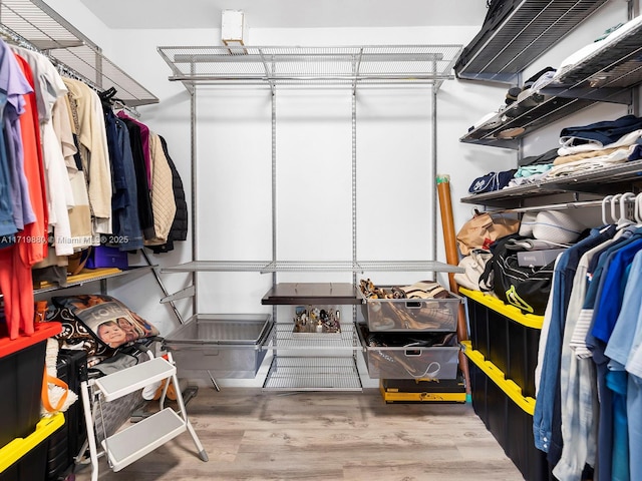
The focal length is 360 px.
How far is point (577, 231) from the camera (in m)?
1.477
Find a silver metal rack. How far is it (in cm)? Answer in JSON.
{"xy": [311, 75], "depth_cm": 205.0}
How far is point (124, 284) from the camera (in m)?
2.101
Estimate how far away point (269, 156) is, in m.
2.085
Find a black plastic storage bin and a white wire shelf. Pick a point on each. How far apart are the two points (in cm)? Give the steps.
Black plastic storage bin: pixel (505, 338), depth ≈ 154.2 cm
White wire shelf: pixel (314, 66), depth ≈ 204.7 cm
Gap in the image plane ≈ 164.0 cm
Depth gap = 204.7 − 154.2 = 50.5 cm
Distance = √(gap in the image plane² + depth gap²) = √(164.0² + 50.5²) = 171.6 cm
